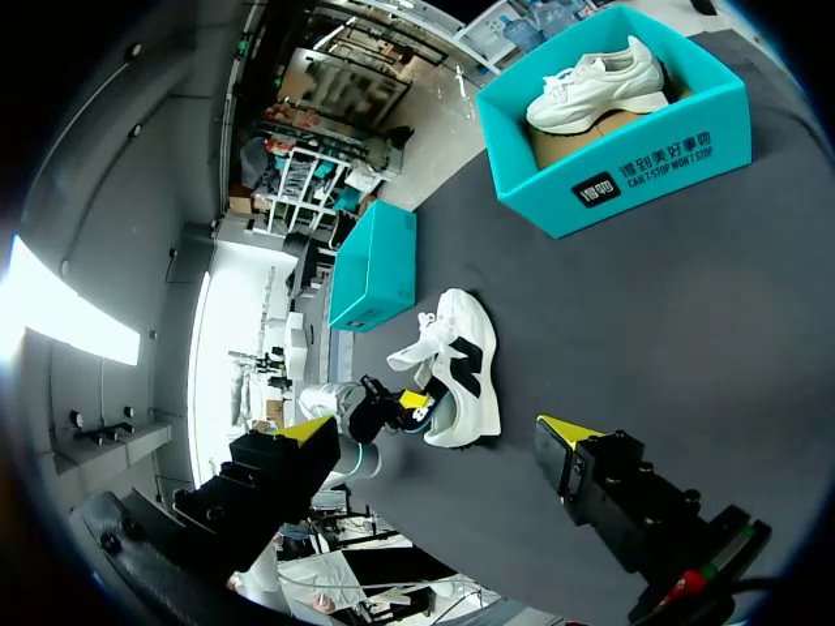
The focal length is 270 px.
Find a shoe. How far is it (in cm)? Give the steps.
Pixel: (457, 335)
Opposite edges: (426, 313), (482, 435)
Span in the image = √((482 - 426)² + (435 - 313)²) = 134 px
Actual span ≈ 23.5 cm
Depth = focal length · actual span / span in the image = 270 · 23.5 / 134 = 47.4 cm
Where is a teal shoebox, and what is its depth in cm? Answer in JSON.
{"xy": [609, 183], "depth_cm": 25.3}
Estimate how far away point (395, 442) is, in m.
0.70
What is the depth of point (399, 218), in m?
0.75
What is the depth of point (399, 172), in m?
3.04
